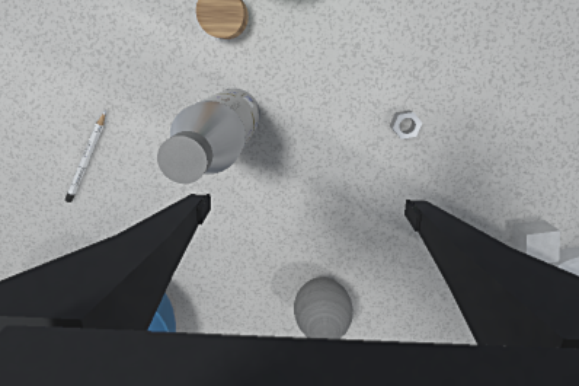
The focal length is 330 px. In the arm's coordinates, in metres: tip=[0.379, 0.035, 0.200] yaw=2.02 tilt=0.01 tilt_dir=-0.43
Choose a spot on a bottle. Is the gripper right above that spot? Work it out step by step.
Bottle: pixel (213, 130)
Where the gripper would land: (304, 115)
Offset right in the picture ≈ -0.061 m
Offset up in the picture ≈ 0.012 m (measured in the arm's xy plane; from this camera angle, the point appears below the landing spot)
Picture right, in the arm's axes = (cos(yaw), sin(yaw)) = (cos(2.02), sin(2.02)) = (-0.434, 0.901)
Picture up, in the arm's axes = (-sin(yaw), cos(yaw)) = (-0.901, -0.434)
Move = offset right * picture right + offset up * picture up = -0.061 * (-0.434, 0.901) + 0.012 * (-0.901, -0.434) = (0.016, -0.060) m
Goal = tip + move = (0.379, 0.035) + (0.016, -0.060) = (0.395, -0.025) m
Distance to move = sqrt(0.016^2 + (-0.060)^2) = 0.062 m
Lined up (within 0.02 m)? 0.062 >= 0.02, so no
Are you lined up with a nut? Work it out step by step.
Nut: pixel (400, 118)
Where the gripper would land: (304, 115)
Offset right in the picture ≈ 0.097 m
Offset up in the picture ≈ 0.001 m
Picture right, in the arm's axes = (cos(yaw), sin(yaw)) = (cos(2.02), sin(2.02)) = (-0.434, 0.901)
Picture up, in the arm's axes = (-sin(yaw), cos(yaw)) = (-0.901, -0.434)
Move = offset right * picture right + offset up * picture up = 0.097 * (-0.434, 0.901) + 0.001 * (-0.901, -0.434) = (-0.043, 0.087) m
Goal = tip + move = (0.379, 0.035) + (-0.043, 0.087) = (0.336, 0.122) m
Distance to move = sqrt((-0.043)^2 + 0.087^2) = 0.097 m
Lined up (within 0.02 m)? 0.097 >= 0.02, so no
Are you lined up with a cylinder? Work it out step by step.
Cylinder: pixel (221, 13)
Where the gripper would land: (304, 115)
Offset right in the picture ≈ -0.077 m
Offset up in the picture ≈ 0.095 m
Picture right, in the arm's axes = (cos(yaw), sin(yaw)) = (cos(2.02), sin(2.02)) = (-0.434, 0.901)
Picture up, in the arm's axes = (-sin(yaw), cos(yaw)) = (-0.901, -0.434)
Move = offset right * picture right + offset up * picture up = -0.077 * (-0.434, 0.901) + 0.095 * (-0.901, -0.434) = (-0.052, -0.111) m
Goal = tip + move = (0.379, 0.035) + (-0.052, -0.111) = (0.327, -0.076) m
Distance to move = sqrt((-0.052)^2 + (-0.111)^2) = 0.123 m
Lined up (within 0.02 m)? 0.123 >= 0.02, so no
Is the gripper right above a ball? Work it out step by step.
Ball: pixel (323, 309)
Where the gripper would land: (304, 115)
Offset right in the picture ≈ 0.026 m
Offset up in the picture ≈ -0.193 m
Picture right, in the arm's axes = (cos(yaw), sin(yaw)) = (cos(2.02), sin(2.02)) = (-0.434, 0.901)
Picture up, in the arm's axes = (-sin(yaw), cos(yaw)) = (-0.901, -0.434)
Move = offset right * picture right + offset up * picture up = 0.026 * (-0.434, 0.901) + (-0.193) * (-0.901, -0.434) = (0.163, 0.107) m
Goal = tip + move = (0.379, 0.035) + (0.163, 0.107) = (0.542, 0.142) m
Distance to move = sqrt(0.163^2 + 0.107^2) = 0.195 m
Lined up (within 0.02 m)? 0.195 >= 0.02, so no
